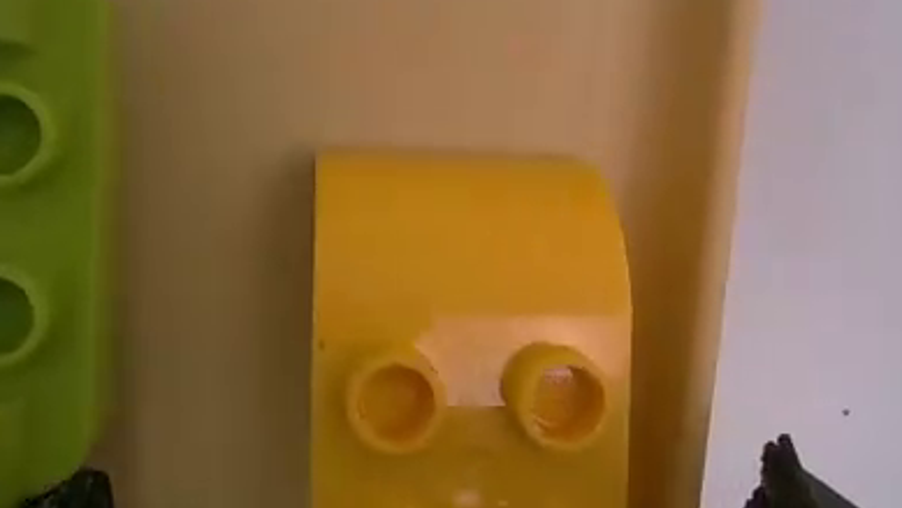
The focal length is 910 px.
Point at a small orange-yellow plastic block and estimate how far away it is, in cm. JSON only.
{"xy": [471, 274], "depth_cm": 8.9}
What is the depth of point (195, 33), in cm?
10.5
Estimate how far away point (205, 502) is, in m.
0.106
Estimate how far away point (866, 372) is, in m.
0.118
